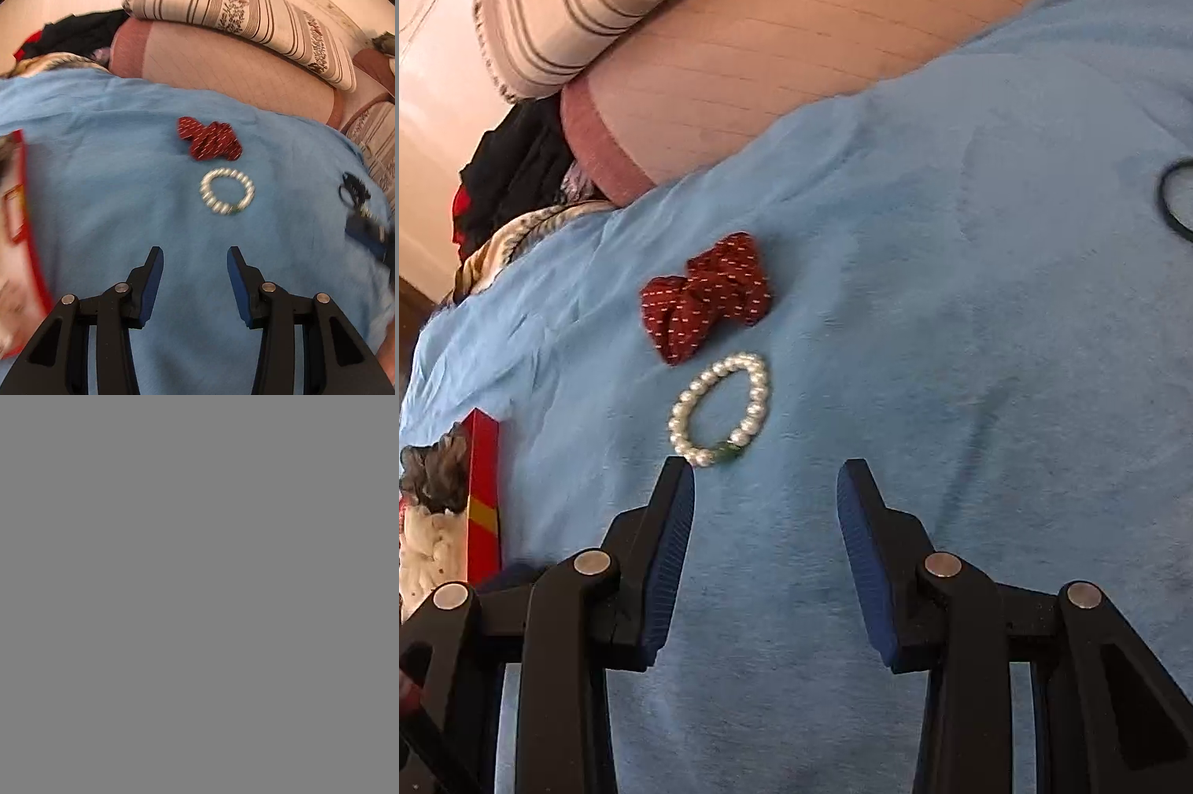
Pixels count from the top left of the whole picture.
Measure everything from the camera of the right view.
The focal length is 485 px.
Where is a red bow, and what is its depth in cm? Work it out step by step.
Pixel: (710, 293)
Endpoints: (646, 330), (762, 268)
Size in the image = √((762 - 646)² + (330 - 268)²) = 132 px
Real size ≈ 8.6 cm
Distance from the camera = focal length · real size / size in the image = 485 · 8.6 / 132 = 31.6 cm
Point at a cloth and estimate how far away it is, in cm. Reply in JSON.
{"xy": [1007, 394], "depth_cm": 17.8}
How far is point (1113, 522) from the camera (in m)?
0.12
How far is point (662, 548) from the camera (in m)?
0.09
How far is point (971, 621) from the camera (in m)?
0.06
